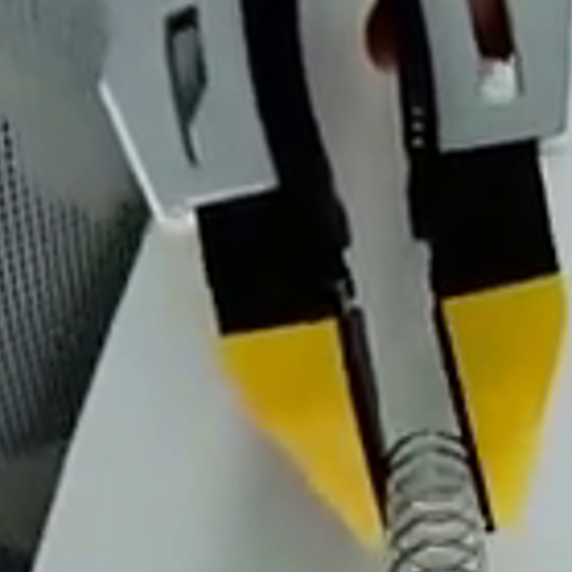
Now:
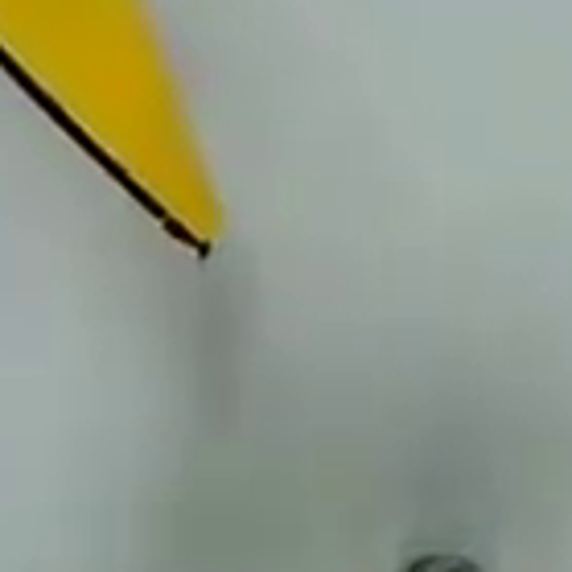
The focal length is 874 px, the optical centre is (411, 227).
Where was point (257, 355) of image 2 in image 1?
out of view
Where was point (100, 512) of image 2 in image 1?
out of view
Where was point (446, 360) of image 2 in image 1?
out of view
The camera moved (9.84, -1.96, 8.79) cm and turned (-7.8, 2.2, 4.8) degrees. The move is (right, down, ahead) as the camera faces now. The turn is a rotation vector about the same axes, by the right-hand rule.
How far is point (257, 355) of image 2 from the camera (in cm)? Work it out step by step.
In image 1: out of view, so can't triangulate
Estimated depth ≈ 14.5 cm
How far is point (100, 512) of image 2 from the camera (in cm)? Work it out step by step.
In image 1: out of view, so can't triangulate
Estimated depth ≈ 13.8 cm
